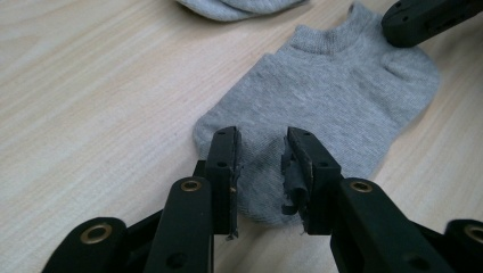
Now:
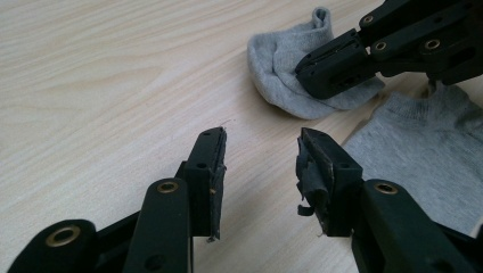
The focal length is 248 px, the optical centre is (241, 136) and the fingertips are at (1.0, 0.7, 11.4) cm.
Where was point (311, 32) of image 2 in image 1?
out of view
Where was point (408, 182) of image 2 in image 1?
[301, 122]
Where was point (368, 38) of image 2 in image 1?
out of view
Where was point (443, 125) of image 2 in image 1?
[355, 59]
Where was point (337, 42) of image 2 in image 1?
out of view
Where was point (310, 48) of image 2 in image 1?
out of view
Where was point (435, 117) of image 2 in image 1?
[345, 51]
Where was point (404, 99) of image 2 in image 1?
[311, 32]
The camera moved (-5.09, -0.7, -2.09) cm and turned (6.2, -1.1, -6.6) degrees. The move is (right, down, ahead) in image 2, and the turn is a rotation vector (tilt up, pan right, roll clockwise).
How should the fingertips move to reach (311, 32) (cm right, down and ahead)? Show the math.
In image 1: out of view, so can't triangulate
Depth ≈ 16.9 cm
Right of the camera = (x - centre x) × depth / focal length = (311 - 241) × 16.9 / 248 = 4.8 cm
Down from the camera = (y - centre y) × depth / focal length = (32 - 136) × 16.9 / 248 = -7.1 cm
From the fingertips = (right, down, depth) - fingertips = (4.8, -7.1, 16.9) - (1.0, 0.7, 11.4) = (3.8, -7.8, 5.5) cm
Would closing now pinch that exact spot? no
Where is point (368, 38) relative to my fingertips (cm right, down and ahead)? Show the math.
In image 1: out of view, so can't triangulate
Depth ≈ 14.3 cm
Right of the camera ≈ 7.4 cm
Down from the camera ≈ -5.8 cm
From the fingertips = (right, down, depth) - fingertips = (7.4, -5.8, 14.3) - (1.0, 0.7, 11.4) = (6.4, -6.5, 2.9) cm
Would closing now pinch that exact spot? no
